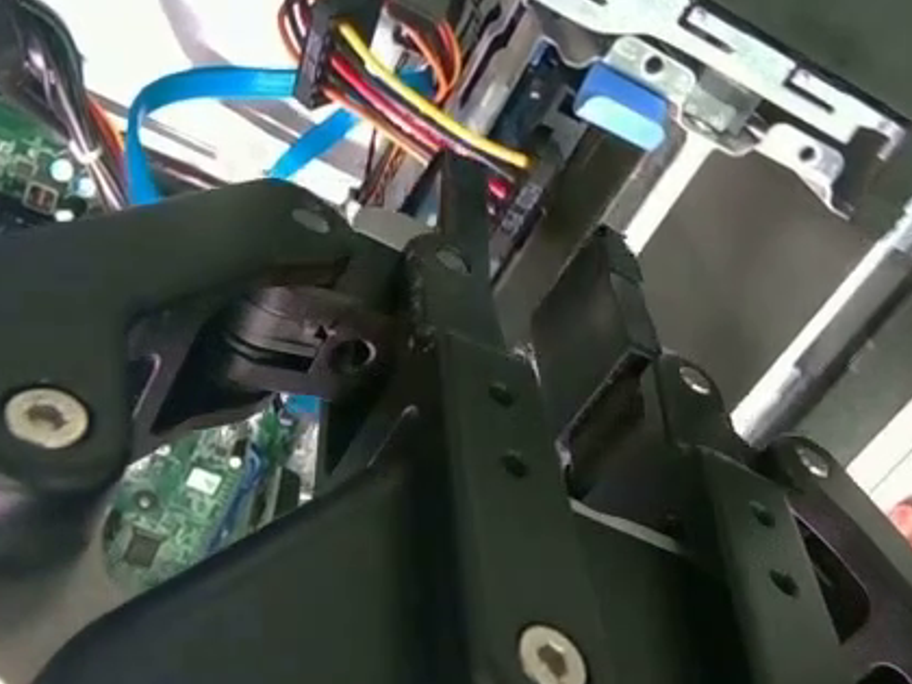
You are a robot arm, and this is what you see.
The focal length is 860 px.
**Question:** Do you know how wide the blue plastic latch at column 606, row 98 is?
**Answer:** 11 millimetres

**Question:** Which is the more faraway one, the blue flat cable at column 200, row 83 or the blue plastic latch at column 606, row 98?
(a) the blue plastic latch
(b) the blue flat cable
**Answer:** (b) the blue flat cable

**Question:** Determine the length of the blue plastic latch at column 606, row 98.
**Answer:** 17 millimetres

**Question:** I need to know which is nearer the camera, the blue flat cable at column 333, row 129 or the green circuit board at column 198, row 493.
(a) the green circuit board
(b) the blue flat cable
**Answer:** (b) the blue flat cable

